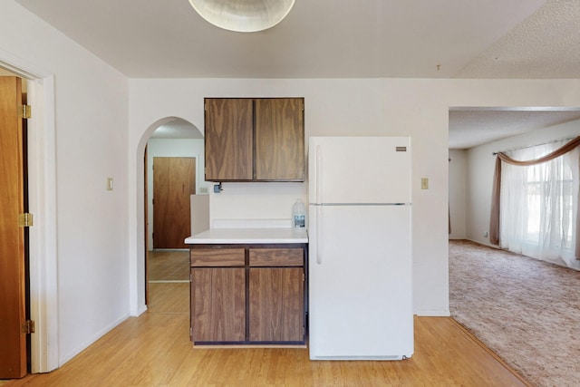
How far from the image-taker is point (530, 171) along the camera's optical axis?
5152 millimetres

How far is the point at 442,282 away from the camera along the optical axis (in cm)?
273

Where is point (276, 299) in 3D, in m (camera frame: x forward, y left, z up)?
(2.10, 0.10, -0.81)

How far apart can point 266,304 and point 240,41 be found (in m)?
2.01

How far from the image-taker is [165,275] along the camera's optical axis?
13.2ft

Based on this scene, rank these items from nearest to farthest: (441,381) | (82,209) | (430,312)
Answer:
(441,381) < (82,209) < (430,312)

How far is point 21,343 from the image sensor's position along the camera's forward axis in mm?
1832

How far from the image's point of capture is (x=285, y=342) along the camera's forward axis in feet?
7.00

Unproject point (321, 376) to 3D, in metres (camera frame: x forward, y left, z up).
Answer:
(1.84, -0.21, -1.22)

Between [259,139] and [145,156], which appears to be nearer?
[259,139]

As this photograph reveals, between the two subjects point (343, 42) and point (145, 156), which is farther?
point (145, 156)

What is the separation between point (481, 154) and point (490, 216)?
1.51 meters

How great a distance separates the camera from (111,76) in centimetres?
251

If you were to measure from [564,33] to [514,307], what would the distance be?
2589mm

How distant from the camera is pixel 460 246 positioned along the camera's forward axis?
628 centimetres

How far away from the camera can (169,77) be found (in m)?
2.73

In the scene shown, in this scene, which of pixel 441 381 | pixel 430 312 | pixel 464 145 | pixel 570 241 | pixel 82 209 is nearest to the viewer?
pixel 441 381

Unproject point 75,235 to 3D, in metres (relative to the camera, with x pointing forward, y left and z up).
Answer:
(2.12, 1.66, -0.32)

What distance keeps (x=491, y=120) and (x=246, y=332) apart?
477 centimetres

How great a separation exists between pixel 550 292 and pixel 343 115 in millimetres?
3409

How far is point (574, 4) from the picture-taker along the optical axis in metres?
1.67

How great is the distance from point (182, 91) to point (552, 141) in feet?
19.4

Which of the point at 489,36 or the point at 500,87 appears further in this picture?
the point at 500,87
